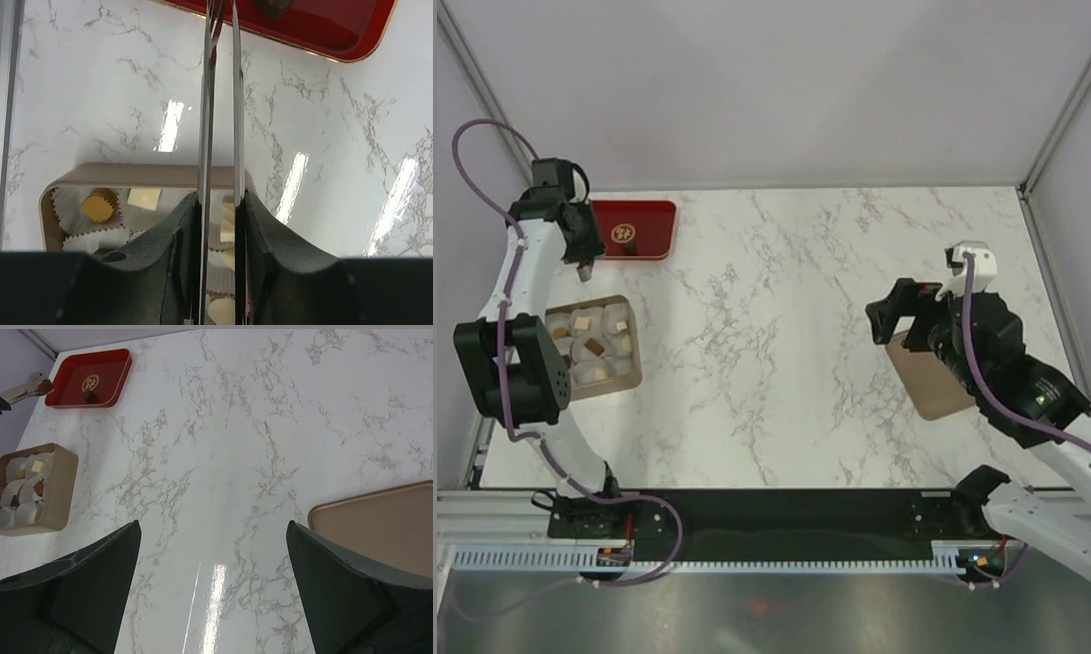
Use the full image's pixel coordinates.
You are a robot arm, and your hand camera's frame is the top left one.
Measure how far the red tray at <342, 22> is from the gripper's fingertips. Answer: ~211 mm
